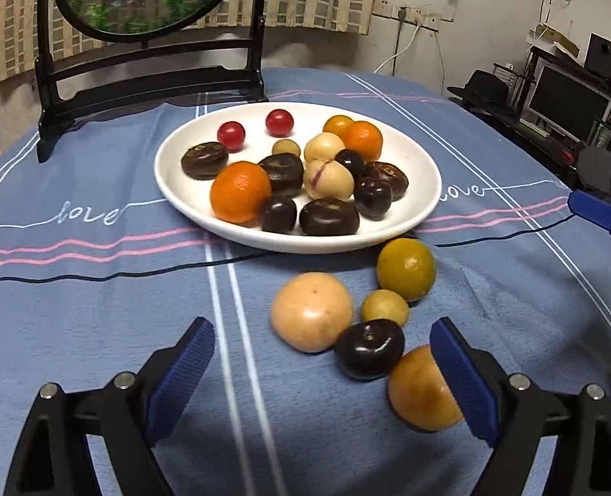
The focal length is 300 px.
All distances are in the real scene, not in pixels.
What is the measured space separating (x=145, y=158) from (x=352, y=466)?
0.998 feet

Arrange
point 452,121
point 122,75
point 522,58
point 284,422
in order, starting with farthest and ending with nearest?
point 522,58, point 122,75, point 452,121, point 284,422

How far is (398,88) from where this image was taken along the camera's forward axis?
1.771 ft

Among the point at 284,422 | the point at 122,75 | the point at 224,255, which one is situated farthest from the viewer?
the point at 122,75

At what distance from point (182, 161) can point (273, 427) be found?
8.57 inches

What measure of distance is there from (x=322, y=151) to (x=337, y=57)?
991 mm

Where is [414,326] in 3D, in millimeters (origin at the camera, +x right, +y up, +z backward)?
(67, -49, -172)

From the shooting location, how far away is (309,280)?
0.513ft

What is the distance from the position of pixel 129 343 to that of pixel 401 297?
0.511 ft

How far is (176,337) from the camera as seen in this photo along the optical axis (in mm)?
150

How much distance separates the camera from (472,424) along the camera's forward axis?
0.07 m

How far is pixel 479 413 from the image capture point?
0.06 meters

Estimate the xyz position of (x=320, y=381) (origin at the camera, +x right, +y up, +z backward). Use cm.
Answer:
(0.7, -6.8, -14.3)

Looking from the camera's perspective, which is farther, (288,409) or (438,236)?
(438,236)

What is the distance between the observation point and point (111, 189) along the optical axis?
23.3 cm

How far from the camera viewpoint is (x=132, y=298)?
0.529 feet

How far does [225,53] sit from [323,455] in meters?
1.13

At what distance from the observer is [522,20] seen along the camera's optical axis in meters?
0.91

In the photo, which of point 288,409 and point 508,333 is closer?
point 288,409

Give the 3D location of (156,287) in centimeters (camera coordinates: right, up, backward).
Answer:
(-9.3, -2.5, -17.0)

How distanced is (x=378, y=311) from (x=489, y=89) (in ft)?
4.21

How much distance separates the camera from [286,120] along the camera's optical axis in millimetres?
315

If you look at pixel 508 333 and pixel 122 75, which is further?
pixel 122 75
